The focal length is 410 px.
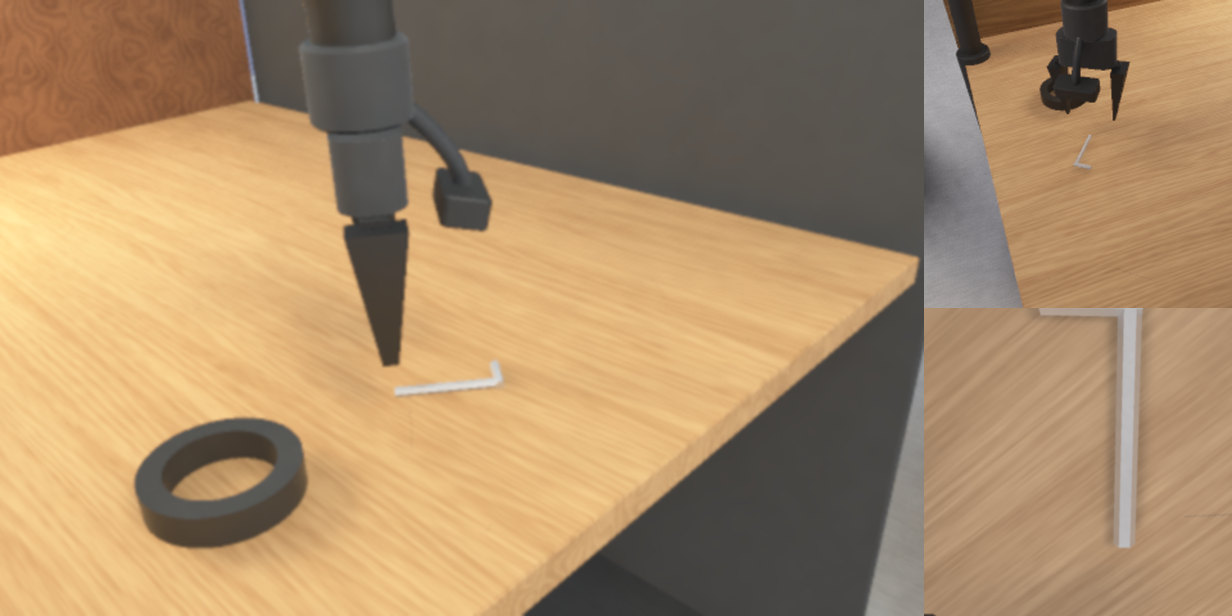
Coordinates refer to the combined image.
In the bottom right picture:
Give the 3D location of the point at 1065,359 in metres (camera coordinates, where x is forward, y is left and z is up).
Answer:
(0.142, 0.004, 0.035)

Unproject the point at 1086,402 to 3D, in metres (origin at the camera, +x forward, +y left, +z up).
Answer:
(0.144, -0.003, 0.021)

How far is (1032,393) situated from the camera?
0.14 meters

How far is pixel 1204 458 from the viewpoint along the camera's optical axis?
144 mm

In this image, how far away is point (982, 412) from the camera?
0.486 feet

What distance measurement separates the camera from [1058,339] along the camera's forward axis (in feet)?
0.46

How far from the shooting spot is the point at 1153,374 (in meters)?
0.14

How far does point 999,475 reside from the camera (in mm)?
152

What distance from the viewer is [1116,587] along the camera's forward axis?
6.15 inches

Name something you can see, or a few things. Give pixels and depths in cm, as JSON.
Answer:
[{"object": "hex key", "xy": [1125, 386], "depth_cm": 13.5}]

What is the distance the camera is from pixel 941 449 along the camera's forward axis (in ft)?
0.50
